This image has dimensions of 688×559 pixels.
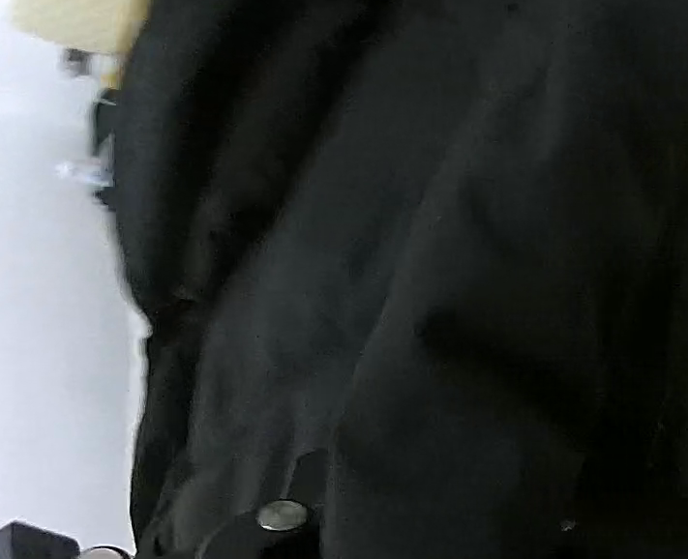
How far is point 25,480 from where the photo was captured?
1354mm

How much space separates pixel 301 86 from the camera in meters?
0.29

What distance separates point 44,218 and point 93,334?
15.61 inches

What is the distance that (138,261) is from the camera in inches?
16.18

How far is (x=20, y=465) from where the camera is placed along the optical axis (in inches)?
53.53

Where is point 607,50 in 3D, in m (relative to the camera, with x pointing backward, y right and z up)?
(-0.114, 0.057, 0.050)

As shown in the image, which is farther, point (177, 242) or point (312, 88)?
point (177, 242)

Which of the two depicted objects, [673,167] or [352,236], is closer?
[673,167]

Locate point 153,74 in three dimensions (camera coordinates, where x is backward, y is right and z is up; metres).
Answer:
(-0.299, -0.106, 0.109)

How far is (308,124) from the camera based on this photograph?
1.021 feet

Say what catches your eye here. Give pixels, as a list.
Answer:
- jacket [440,145]

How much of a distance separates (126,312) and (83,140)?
620mm

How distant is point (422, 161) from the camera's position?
0.753 feet

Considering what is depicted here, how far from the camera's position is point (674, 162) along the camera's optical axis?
11.1 cm

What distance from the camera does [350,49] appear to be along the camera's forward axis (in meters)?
0.28

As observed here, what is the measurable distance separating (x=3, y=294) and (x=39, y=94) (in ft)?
2.12

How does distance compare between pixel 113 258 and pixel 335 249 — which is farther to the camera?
pixel 113 258

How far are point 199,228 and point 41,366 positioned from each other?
1375mm
